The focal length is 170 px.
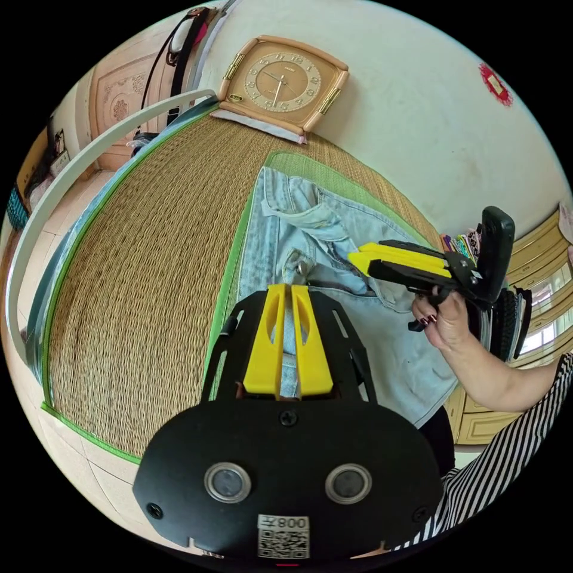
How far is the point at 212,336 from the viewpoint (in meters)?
0.186

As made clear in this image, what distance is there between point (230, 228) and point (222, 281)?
0.090 m

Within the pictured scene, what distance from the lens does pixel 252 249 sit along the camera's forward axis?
24.3 centimetres

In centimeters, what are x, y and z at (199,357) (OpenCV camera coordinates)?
(-10.6, 7.7, 17.3)

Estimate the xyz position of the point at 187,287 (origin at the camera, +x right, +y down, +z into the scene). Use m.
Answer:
(-0.131, -0.005, 0.192)

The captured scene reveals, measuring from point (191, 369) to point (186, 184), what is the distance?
29.8 centimetres

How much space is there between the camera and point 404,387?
0.902 feet

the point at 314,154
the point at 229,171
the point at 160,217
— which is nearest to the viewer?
the point at 160,217

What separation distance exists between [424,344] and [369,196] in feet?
1.630

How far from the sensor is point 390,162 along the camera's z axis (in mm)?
573

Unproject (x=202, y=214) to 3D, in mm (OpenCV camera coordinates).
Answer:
(-138, -123, 231)

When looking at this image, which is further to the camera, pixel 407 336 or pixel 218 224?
pixel 407 336

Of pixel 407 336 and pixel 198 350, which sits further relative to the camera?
pixel 407 336

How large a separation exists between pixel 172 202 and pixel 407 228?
2.519ft

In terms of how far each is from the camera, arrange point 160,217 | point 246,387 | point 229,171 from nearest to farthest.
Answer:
point 246,387
point 160,217
point 229,171

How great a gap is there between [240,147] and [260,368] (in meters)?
0.478

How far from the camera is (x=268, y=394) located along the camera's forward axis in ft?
0.200

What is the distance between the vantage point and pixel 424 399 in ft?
0.986

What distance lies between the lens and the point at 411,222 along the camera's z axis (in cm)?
62.8

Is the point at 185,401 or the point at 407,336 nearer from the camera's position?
the point at 185,401

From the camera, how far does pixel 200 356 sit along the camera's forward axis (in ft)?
0.571

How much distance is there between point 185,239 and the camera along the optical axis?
0.686ft

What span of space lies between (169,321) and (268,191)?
25.9cm
